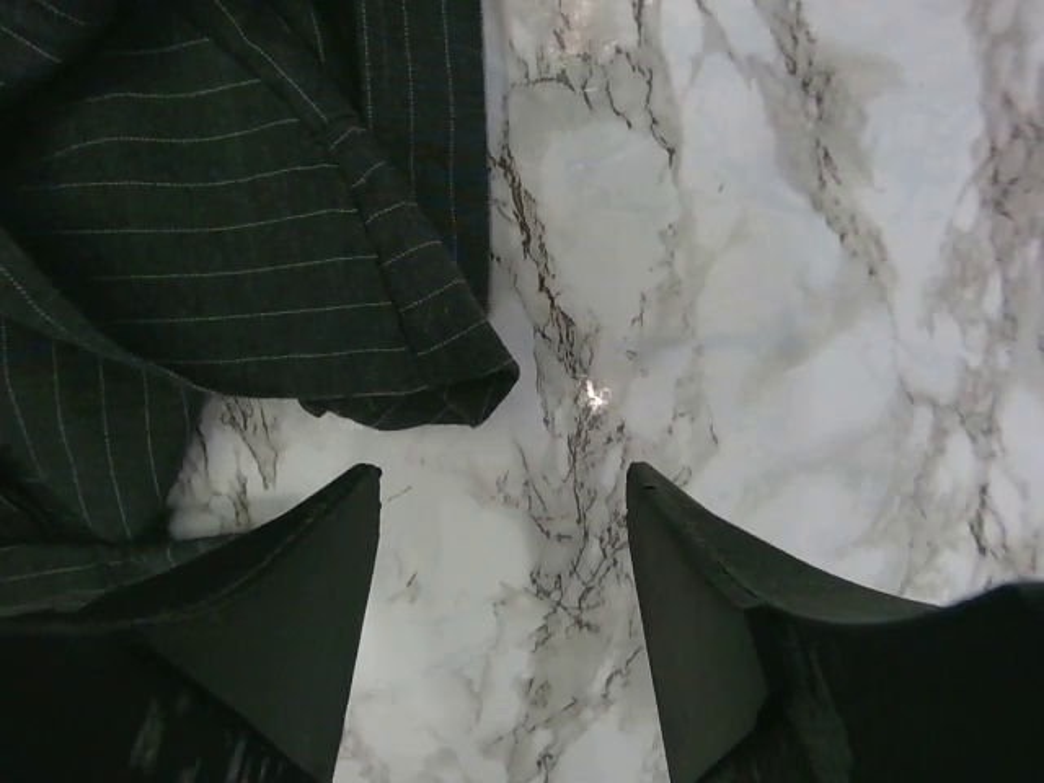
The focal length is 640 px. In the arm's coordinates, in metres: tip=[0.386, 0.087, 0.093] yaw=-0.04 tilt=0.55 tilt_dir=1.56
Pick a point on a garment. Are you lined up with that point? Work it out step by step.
Garment: at (245, 199)
Going straight down, the gripper lands at: (511, 382)
Offset right in the image ≈ -0.069 m
Offset up in the image ≈ 0.062 m
Image right, in the arm's axes = (cos(yaw), sin(yaw)) = (cos(-0.04), sin(-0.04)) = (0.999, -0.040)
Image up, in the arm's axes = (-sin(yaw), cos(yaw)) = (0.040, 0.999)
Move = offset right × image right + offset up × image up = -0.069 × (0.999, -0.040) + 0.062 × (0.040, 0.999) = (-0.066, 0.065) m
Target = tip + move = (0.386, 0.087) + (-0.066, 0.065) = (0.320, 0.152) m
Distance to move = √((-0.066)² + 0.065²) = 0.093 m
Lined up (within 0.02 m)? 0.093 ≥ 0.02, so no
